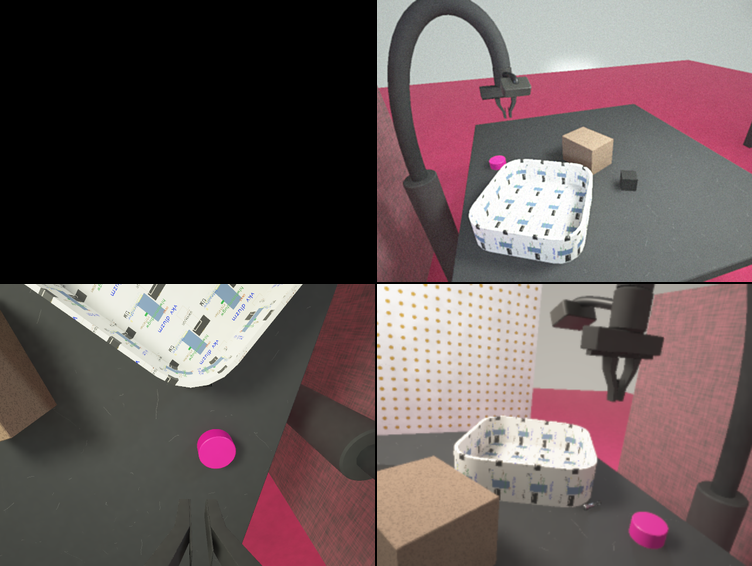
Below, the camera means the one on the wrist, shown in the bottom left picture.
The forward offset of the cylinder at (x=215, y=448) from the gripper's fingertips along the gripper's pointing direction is 6.5 in.
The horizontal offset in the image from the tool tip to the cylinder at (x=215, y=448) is 1.4 in to the right.
